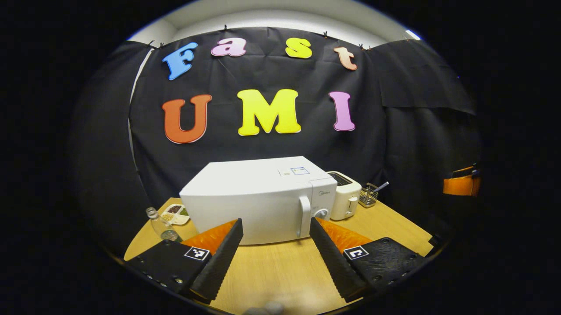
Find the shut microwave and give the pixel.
column 258, row 199

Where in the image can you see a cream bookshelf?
I can't tell, because I don't see any cream bookshelf.

